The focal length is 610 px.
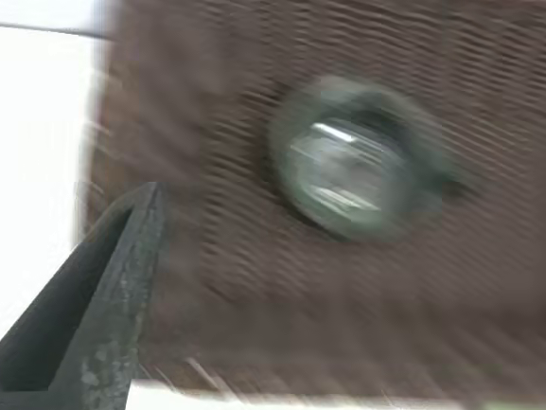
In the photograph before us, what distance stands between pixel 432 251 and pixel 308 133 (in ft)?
0.324

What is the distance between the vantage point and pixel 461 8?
300 millimetres

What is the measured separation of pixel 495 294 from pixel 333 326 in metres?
0.099

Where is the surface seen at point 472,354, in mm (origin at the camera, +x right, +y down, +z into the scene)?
(92, 69, 273)

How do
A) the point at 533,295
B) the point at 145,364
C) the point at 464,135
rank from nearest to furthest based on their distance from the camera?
the point at 145,364
the point at 533,295
the point at 464,135

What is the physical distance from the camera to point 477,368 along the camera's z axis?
0.816 ft

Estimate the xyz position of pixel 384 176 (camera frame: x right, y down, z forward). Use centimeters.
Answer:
(6.0, -1.5, 32.5)

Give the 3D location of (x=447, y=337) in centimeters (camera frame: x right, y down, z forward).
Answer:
(8.8, 6.7, 30.0)

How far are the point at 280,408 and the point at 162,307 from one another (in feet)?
0.296

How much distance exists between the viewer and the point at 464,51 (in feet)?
1.083

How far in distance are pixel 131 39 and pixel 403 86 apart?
0.523ft

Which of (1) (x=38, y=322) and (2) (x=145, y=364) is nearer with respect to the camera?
(1) (x=38, y=322)

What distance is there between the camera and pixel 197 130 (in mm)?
362

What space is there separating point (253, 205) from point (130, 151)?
0.276 ft

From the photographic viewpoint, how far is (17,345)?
8.3cm

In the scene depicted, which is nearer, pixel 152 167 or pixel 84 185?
pixel 84 185

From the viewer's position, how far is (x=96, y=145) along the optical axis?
263 mm

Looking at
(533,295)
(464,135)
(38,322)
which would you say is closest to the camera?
(38,322)

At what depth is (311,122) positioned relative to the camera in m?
0.332

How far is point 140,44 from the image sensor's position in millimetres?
296

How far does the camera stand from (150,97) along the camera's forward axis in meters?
0.316

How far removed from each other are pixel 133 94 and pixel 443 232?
7.29 inches

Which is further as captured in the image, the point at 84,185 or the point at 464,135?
the point at 464,135
